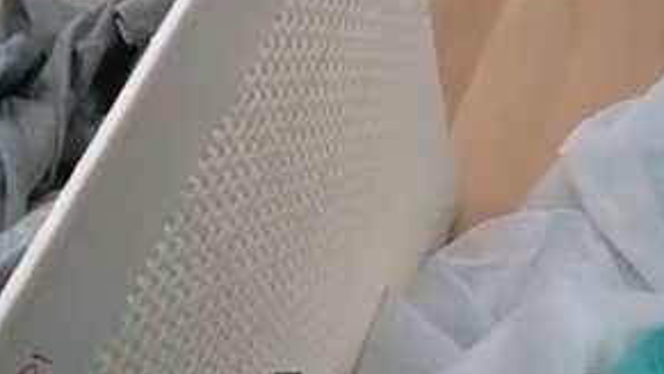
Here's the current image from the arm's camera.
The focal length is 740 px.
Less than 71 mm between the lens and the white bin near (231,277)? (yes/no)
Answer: no
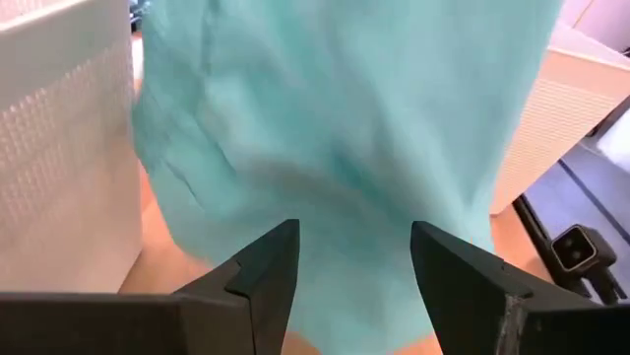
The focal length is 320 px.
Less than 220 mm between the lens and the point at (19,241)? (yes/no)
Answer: yes
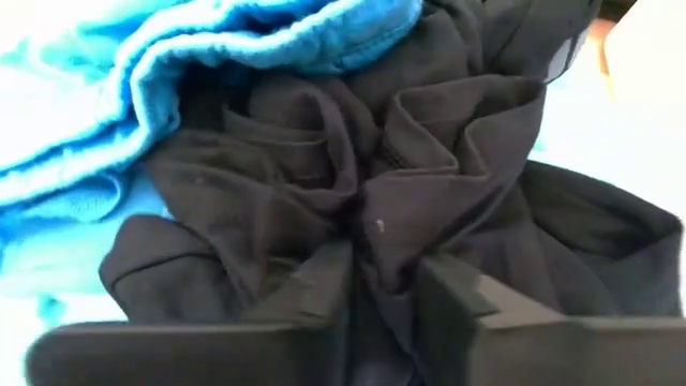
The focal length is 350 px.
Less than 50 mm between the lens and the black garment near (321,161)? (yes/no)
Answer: no
